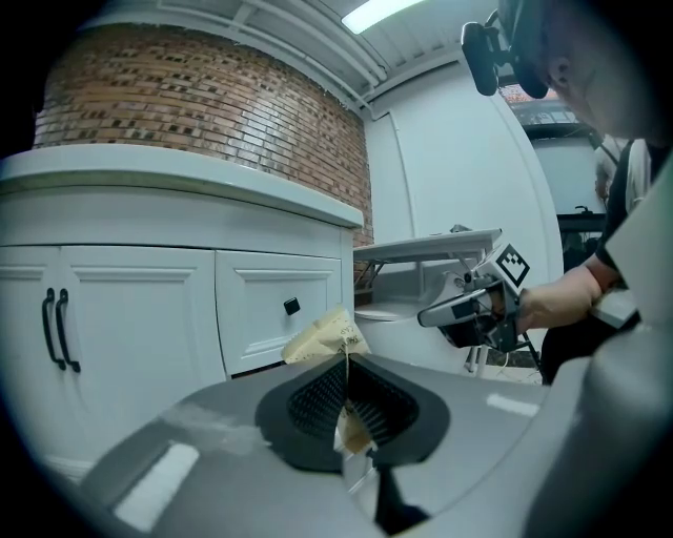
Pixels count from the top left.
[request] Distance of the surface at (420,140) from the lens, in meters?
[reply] ~1.072m
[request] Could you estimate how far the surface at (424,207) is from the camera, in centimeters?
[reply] ~108.6cm
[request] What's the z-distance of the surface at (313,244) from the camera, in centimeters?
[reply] ~36.6cm
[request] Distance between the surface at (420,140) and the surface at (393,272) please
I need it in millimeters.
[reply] ~1205mm
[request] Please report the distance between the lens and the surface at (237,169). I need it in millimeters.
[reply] ~215mm
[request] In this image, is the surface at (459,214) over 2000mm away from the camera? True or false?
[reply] false
